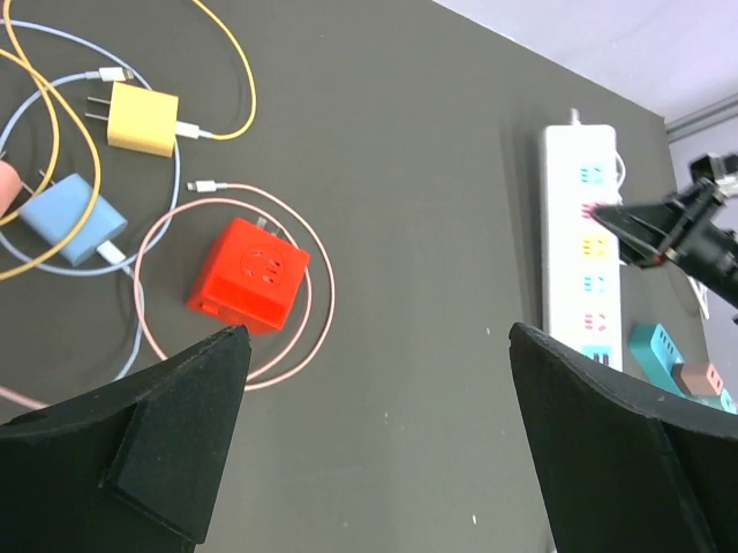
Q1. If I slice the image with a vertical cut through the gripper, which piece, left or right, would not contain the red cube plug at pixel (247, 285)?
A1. Right

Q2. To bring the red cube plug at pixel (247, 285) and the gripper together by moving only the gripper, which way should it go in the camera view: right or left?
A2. Left

